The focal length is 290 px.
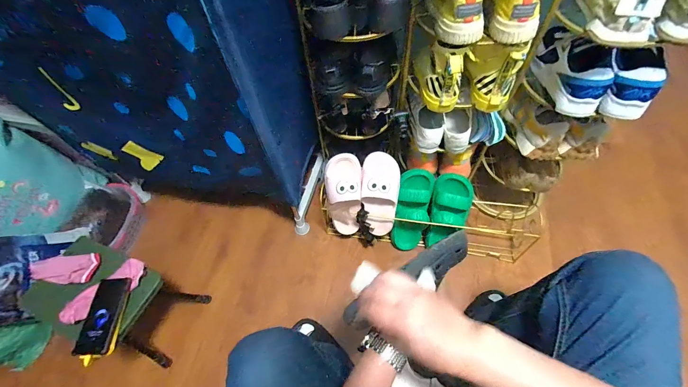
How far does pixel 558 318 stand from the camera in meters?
0.47

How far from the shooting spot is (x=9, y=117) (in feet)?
2.76

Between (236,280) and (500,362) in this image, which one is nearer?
(500,362)

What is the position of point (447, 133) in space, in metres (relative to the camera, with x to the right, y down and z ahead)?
(0.260, -0.152, 0.740)

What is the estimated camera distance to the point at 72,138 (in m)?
0.81

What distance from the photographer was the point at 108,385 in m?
0.78

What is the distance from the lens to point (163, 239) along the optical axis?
38.99 inches

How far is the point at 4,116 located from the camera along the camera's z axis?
2.719ft

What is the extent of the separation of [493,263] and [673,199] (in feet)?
2.16

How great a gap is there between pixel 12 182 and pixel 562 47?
140.9 centimetres

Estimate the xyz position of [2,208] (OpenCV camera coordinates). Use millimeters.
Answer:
(-916, 41, 789)

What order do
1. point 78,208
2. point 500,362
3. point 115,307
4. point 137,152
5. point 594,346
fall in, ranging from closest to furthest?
point 500,362, point 594,346, point 115,307, point 137,152, point 78,208

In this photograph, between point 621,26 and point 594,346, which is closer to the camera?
point 594,346

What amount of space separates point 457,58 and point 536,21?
0.14 meters

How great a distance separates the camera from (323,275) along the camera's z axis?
98.1 cm

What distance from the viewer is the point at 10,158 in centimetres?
82.2

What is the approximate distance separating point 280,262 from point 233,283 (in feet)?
0.53

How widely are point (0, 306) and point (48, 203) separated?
312mm

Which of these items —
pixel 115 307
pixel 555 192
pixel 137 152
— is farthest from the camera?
pixel 555 192

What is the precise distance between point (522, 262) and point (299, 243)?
0.73 metres

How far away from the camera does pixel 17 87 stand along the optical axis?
25.56 inches

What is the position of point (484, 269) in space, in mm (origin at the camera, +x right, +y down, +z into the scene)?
(451, 242, 943)
